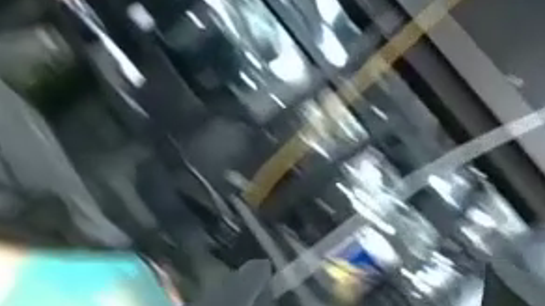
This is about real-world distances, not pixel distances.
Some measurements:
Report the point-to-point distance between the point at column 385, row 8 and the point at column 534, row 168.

Around 1.1 m

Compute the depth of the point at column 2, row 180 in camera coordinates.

Around 2.9 m

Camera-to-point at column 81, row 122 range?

Around 3.1 m

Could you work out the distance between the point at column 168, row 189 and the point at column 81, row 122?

Around 0.9 m

